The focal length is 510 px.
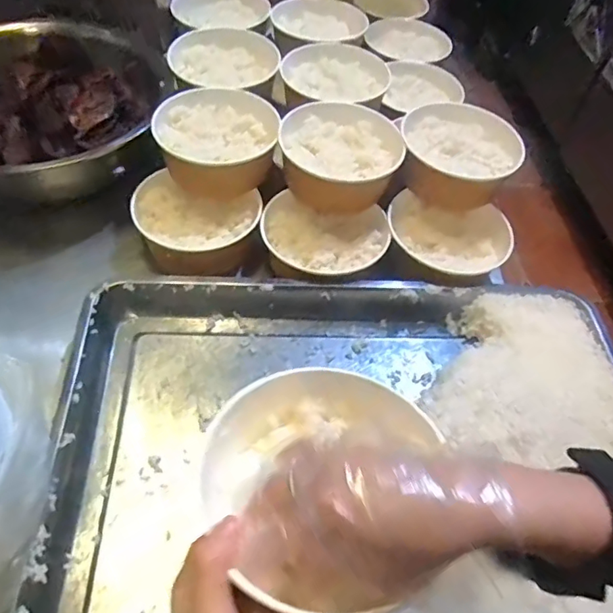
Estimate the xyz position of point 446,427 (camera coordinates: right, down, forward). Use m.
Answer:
(0.137, 0.118, 0.497)

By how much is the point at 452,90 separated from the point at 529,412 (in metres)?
0.586

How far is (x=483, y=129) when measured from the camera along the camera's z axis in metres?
0.699

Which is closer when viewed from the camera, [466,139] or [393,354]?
[393,354]

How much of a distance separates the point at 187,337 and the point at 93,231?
0.254 m

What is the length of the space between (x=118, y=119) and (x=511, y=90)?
5.973ft

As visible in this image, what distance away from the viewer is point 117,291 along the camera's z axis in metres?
0.572

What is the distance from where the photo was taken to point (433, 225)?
67.4 cm

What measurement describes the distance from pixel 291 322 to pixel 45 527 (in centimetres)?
31.9

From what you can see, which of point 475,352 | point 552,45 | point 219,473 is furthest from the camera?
point 552,45

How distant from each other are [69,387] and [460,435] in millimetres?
382

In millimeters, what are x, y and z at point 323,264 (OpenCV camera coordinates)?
(21, -51, 623)

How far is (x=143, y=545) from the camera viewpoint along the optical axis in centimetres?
45.8

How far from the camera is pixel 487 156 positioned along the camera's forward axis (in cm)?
68.2

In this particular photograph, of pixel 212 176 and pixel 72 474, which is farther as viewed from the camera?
pixel 212 176

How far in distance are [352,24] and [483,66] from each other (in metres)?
1.430

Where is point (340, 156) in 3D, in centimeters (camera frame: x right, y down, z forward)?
(4.4, -19.6, 66.3)

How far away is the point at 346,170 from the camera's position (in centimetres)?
65.2

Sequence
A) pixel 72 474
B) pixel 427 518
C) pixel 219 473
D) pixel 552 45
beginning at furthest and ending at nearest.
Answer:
pixel 552 45
pixel 72 474
pixel 219 473
pixel 427 518

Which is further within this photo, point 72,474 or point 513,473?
point 72,474

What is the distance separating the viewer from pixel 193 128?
664 mm

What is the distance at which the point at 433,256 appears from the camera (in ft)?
2.085

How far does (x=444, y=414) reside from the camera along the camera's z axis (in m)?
0.505
